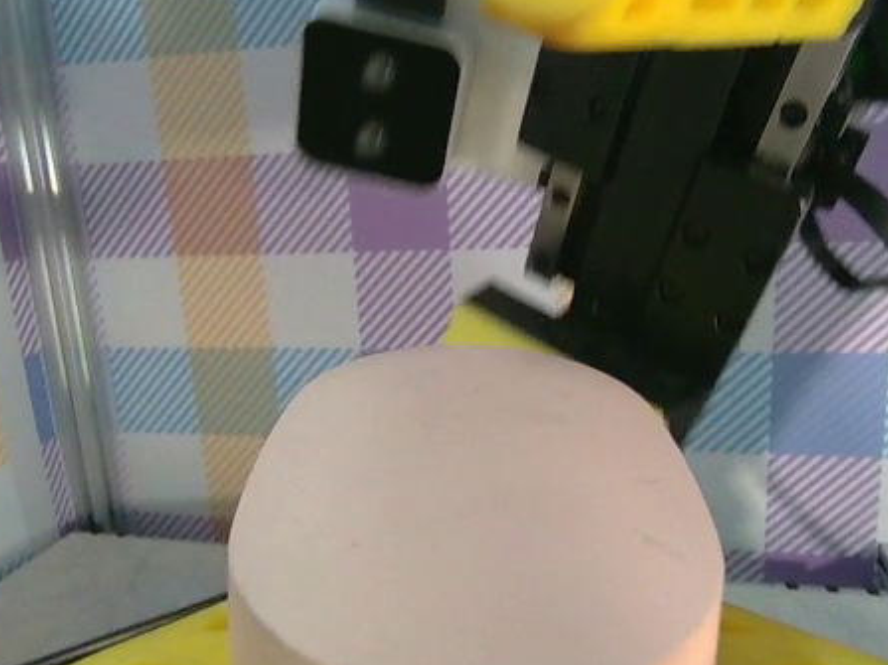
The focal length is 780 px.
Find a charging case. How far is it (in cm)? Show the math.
Pixel: (475, 574)
Edges: (229, 580), (724, 580)
Size in pixels = 724 − 229 = 495 px
Physical size ≈ 3.6 cm
Depth = focal length × physical size ÷ size in pixels = 780 × 3.6 ÷ 495 = 5.7 cm
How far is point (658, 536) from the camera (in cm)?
6.0
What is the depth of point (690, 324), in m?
0.183
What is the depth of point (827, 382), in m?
0.624
